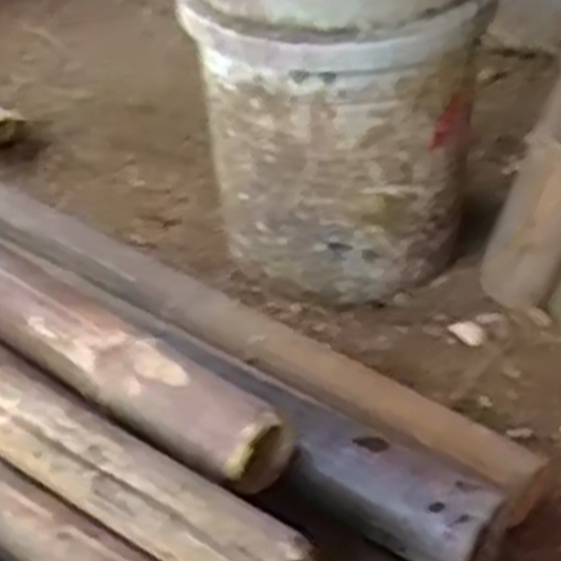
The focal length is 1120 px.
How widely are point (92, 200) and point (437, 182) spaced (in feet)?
1.373

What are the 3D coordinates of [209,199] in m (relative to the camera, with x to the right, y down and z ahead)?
(-0.081, -0.093, 1.288)

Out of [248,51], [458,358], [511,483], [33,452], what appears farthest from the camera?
[458,358]

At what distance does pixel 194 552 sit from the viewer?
730 mm

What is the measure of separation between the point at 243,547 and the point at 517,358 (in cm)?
46.9

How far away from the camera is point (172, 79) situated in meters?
1.545

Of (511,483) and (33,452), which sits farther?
(511,483)

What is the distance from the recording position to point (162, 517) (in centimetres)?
74.6

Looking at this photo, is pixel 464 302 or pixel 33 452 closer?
pixel 33 452

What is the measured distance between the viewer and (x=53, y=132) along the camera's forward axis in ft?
4.729

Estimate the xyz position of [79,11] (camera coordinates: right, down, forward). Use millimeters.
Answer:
(-297, -397, 1666)

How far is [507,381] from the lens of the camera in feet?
3.514

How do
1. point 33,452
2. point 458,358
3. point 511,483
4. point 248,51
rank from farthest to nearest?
point 458,358, point 248,51, point 511,483, point 33,452

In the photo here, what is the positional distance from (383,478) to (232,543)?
15.2cm

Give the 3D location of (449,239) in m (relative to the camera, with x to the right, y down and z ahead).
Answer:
(0.179, -0.044, 1.188)

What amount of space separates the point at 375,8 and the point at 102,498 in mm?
469

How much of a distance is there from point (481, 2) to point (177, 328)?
16.02 inches

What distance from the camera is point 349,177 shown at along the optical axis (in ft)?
3.556

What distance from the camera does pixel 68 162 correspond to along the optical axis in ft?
4.520

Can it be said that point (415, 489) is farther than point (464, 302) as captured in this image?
No

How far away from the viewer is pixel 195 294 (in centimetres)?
107.0

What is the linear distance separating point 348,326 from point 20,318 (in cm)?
38.2

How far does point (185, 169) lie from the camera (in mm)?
1360
